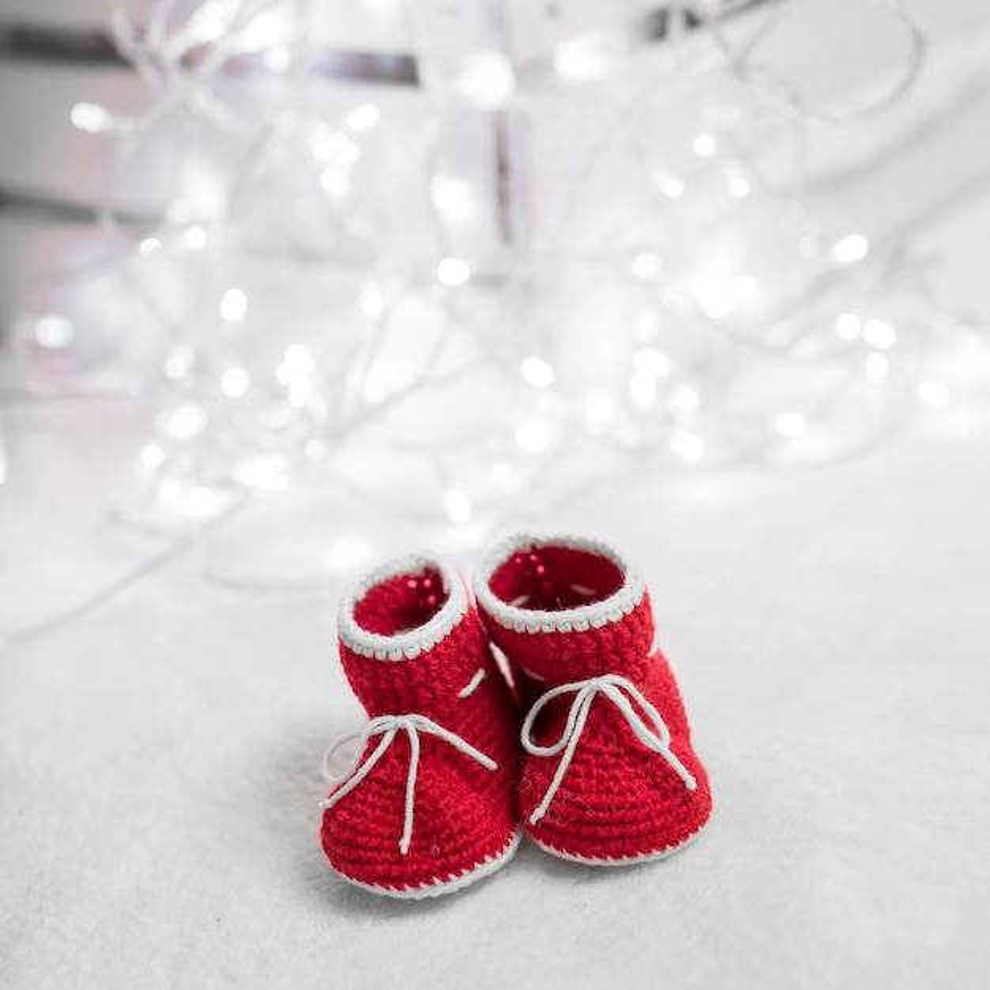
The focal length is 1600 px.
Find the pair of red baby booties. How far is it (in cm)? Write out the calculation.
Position in the image: (508, 721)
Endpoints: (321, 804), (666, 665)
Apparent size = √((666 - 321)² + (804 - 665)²) = 372 px
True size ≈ 10.8 cm
Depth = focal length × true size / apparent size = 1600 × 10.8 / 372 = 46.5 cm
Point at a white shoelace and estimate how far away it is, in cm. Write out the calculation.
Position in the image: (581, 717)
Endpoints: (522, 737), (663, 720)
Apparent size = √((663 - 522)² + (737 - 720)²) = 142 px
True size ≈ 4.1 cm
Depth = focal length × true size / apparent size = 1600 × 4.1 / 142 = 46.2 cm
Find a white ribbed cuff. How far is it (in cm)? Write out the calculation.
Position in the image: (562, 615)
Endpoints: (475, 582), (644, 593)
Apparent size = √((644 - 475)² + (593 - 582)²) = 169 px
True size ≈ 4.9 cm
Depth = focal length × true size / apparent size = 1600 × 4.9 / 169 = 46.4 cm
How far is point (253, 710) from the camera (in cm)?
55.0
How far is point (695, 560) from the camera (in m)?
0.624
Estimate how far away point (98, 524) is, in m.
0.699
